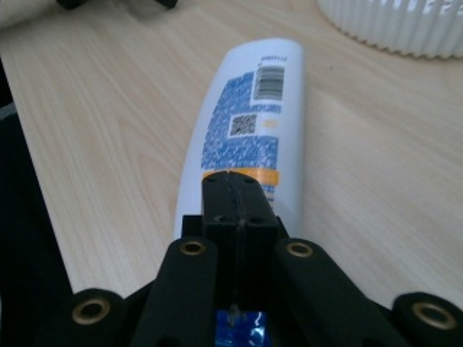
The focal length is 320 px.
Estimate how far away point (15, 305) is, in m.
0.232
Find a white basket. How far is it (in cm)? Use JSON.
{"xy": [421, 28], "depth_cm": 17.9}
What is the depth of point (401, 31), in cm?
18.7
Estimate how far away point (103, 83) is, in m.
0.262
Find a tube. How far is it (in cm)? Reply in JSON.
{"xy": [246, 140], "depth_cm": 14.8}
